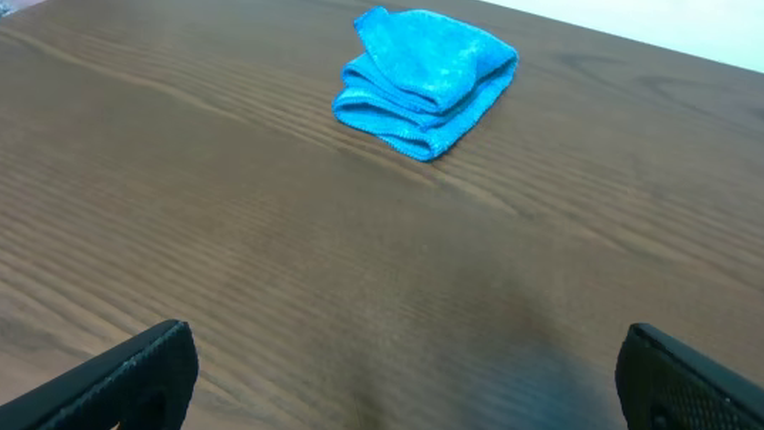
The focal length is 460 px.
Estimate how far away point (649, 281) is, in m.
0.292
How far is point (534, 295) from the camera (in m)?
0.276
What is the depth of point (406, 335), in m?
0.250
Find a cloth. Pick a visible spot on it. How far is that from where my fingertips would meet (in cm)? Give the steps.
Where the fingertips would meet: at (398, 347), depth ≈ 9.5 cm
Cloth: at (430, 76), depth ≈ 37.2 cm
Forward = object depth - fingertip depth = 37.2 - 9.5 = 27.7 cm
Right of the fingertips ≈ 2.3 cm
Down from the fingertips ≈ -12.0 cm
Total distance = √(forward² + right² + down²) = √(27.7² + 2.3² + (-12.0)²) = 30.3 cm
